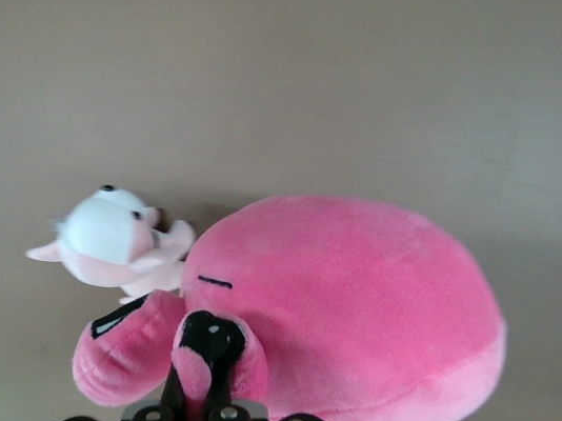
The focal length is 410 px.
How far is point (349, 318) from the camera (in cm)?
17.7
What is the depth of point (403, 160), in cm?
45.4
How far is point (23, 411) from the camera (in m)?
0.72
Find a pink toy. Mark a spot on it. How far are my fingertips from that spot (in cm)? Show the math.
Where the fingertips would meet: at (201, 381), depth ≈ 16.4 cm
Pink toy: at (366, 315), depth ≈ 17.7 cm
Ahead = object depth - fingertip depth = 17.7 - 16.4 = 1.3 cm
Right of the fingertips ≈ 7.1 cm
Down from the fingertips ≈ -2.4 cm
Total distance = √(ahead² + right² + down²) = √(1.3² + 7.1² + (-2.4)²) = 7.6 cm
